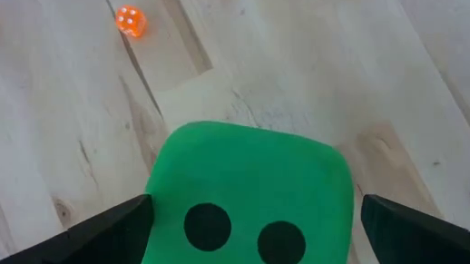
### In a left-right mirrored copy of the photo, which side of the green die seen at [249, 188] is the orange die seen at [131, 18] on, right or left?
right

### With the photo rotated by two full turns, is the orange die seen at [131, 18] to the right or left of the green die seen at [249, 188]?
left

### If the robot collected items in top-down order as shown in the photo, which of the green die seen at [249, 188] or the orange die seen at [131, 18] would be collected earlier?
the orange die

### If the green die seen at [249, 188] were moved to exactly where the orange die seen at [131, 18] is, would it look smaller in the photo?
yes

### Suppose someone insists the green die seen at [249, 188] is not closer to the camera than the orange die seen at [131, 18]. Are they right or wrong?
wrong

